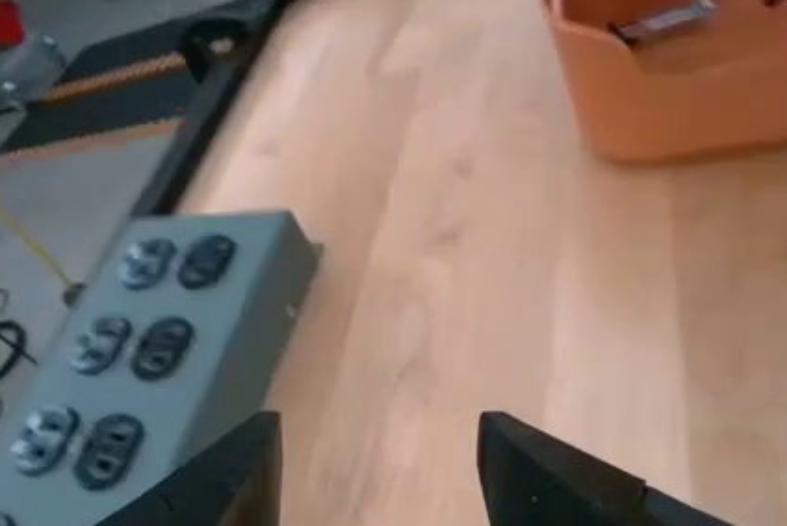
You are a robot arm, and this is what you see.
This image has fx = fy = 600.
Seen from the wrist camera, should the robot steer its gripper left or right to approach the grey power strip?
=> left
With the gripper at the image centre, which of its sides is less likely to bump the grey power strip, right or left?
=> right
